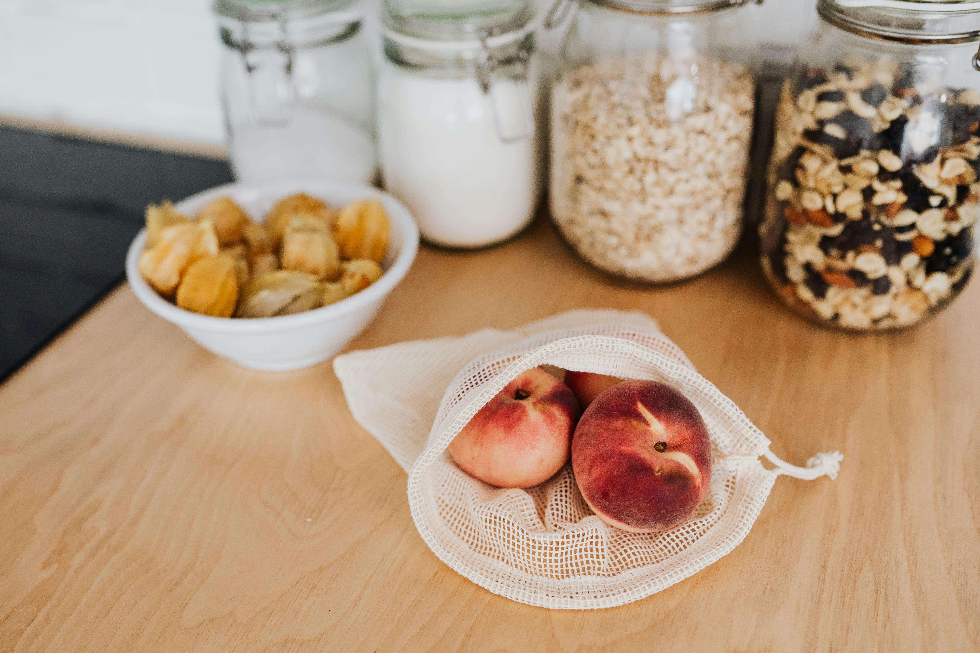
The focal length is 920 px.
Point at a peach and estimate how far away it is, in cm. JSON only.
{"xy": [642, 457], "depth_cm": 40.7}
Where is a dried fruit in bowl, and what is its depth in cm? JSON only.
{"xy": [274, 293], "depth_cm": 51.5}
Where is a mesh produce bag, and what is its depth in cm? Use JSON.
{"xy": [554, 510], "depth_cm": 44.1}
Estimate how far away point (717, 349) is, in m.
0.557
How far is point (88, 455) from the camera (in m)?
0.495
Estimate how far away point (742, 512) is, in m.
0.435
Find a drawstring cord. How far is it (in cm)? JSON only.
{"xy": [811, 467], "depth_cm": 47.0}
